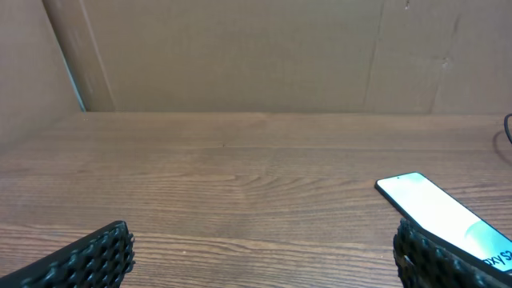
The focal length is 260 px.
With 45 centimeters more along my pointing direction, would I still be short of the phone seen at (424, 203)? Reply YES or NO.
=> NO.
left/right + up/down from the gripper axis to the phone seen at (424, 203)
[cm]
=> Right by 21.3 centimeters; down by 13.9 centimeters.
